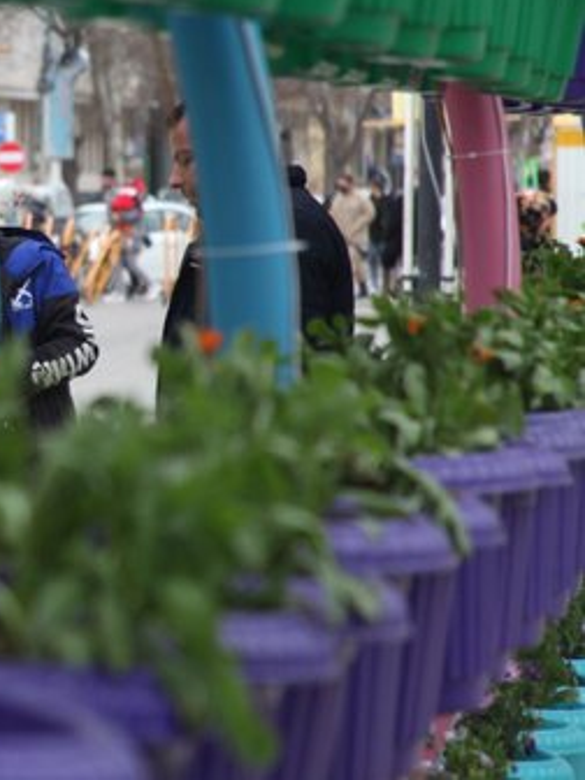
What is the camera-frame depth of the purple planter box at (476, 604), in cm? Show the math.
Opposite edges: (484, 502), (465, 711)
True span across the view ~ 31.7 cm
Apparent span = sqrt((484 - 465)**2 + (711 - 502)**2) = 210 px
Focal length ~ 5910 px
Distance from the camera = focal length * true span / apparent span = 5910 * 31.7 / 210 = 892.1 cm
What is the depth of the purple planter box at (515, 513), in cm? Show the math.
Opposite edges: (427, 455), (513, 649)
True span across the view ~ 33.6 cm
Apparent span = sqrt((513 - 427)**2 + (649 - 455)**2) = 212 px
Distance from the camera = focal length * true span / apparent span = 5910 * 33.6 / 212 = 936.7 cm
